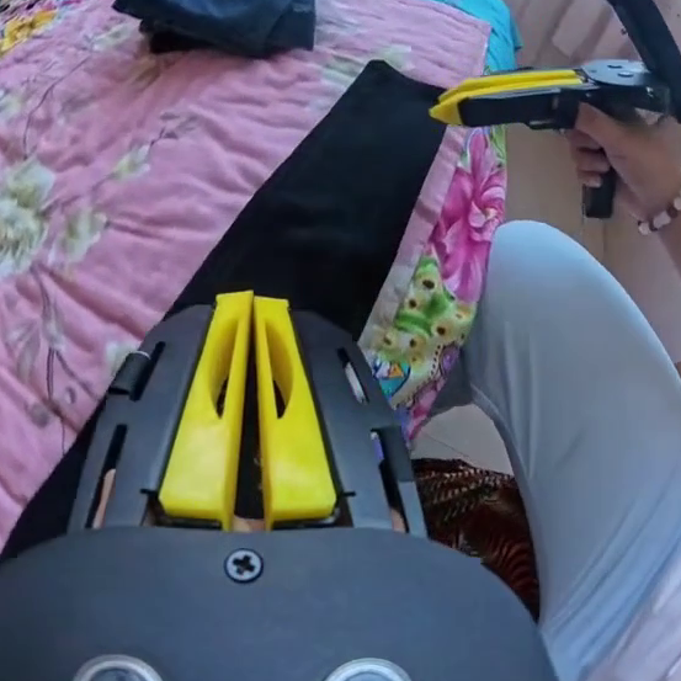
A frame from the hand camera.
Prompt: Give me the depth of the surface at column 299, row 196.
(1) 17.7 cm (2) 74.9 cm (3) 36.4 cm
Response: 3

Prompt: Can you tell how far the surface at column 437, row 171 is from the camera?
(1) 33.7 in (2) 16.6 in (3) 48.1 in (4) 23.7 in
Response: 2

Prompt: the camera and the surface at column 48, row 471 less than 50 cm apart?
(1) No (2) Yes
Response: 2

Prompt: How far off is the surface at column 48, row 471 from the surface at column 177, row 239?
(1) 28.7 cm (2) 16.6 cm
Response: 1

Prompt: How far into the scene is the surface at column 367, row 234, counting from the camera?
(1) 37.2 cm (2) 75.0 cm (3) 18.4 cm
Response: 1

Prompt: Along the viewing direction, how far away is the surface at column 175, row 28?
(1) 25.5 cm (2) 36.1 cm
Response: 2

